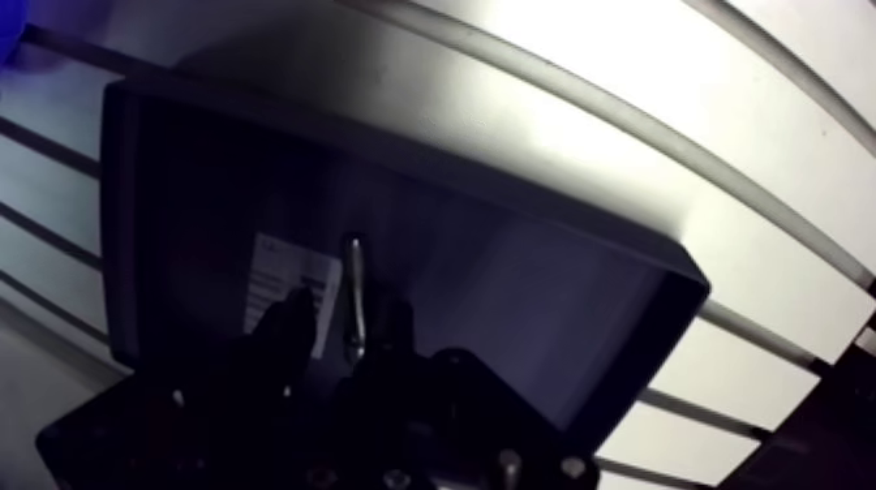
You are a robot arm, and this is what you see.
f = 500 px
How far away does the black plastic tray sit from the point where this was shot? About 7.1in
